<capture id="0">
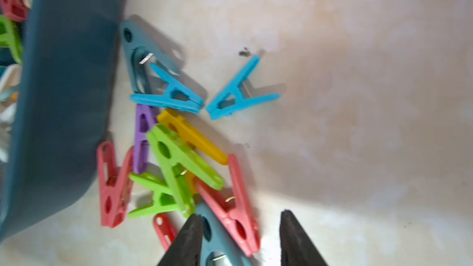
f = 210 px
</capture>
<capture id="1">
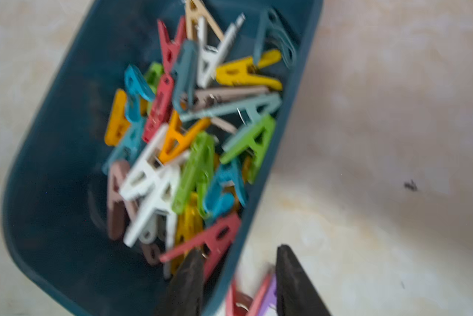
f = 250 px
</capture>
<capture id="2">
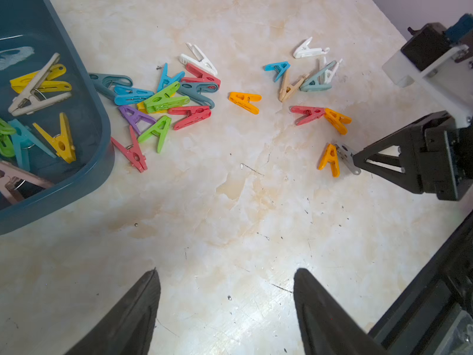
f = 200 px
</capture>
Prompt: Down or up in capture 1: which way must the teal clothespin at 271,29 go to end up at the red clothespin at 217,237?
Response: down

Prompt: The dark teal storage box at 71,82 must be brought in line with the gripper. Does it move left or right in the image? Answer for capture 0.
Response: right

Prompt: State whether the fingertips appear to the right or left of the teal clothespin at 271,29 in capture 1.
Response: left

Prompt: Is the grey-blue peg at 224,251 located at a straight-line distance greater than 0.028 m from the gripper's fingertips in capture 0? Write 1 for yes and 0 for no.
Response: 1

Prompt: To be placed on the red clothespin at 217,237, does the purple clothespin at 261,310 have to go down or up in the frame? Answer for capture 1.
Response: up

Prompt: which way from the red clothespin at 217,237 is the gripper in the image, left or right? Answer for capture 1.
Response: right

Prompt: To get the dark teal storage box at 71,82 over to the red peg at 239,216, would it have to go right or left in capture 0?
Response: right

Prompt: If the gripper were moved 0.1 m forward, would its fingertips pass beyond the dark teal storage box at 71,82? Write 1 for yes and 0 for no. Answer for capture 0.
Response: 1

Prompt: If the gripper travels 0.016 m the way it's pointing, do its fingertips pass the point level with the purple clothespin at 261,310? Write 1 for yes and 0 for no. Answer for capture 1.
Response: 0

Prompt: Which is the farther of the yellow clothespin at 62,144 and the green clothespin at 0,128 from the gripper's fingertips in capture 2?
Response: green clothespin

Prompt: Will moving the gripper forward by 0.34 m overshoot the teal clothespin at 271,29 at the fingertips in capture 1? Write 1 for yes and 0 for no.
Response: 1

